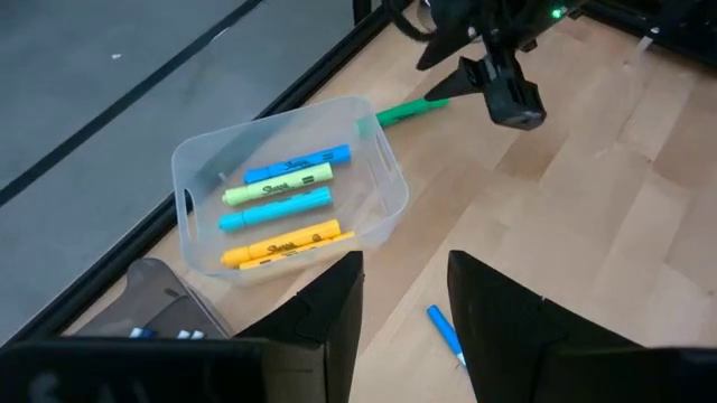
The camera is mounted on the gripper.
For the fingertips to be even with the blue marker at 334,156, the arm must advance 30.4 cm.
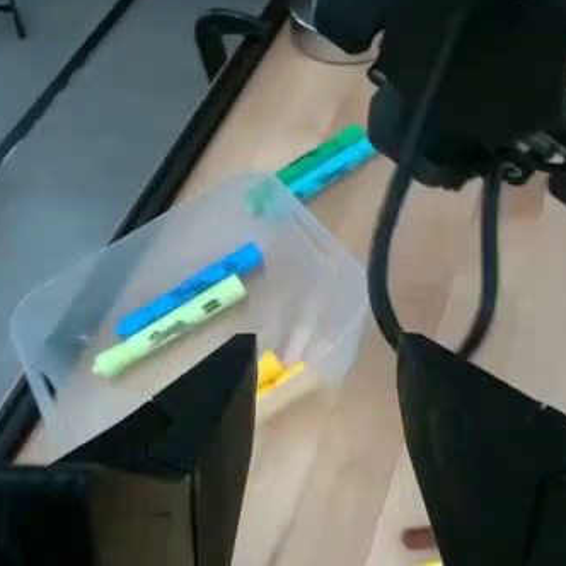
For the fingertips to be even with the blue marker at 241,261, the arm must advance 29.6 cm.
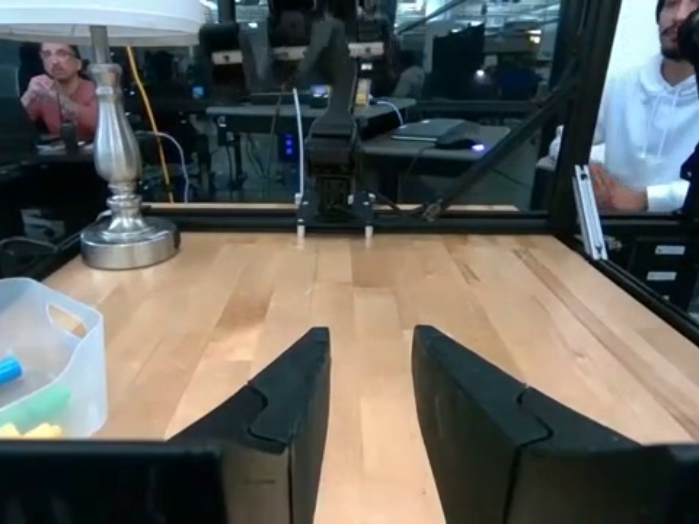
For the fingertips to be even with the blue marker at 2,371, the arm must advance 22.5 cm.
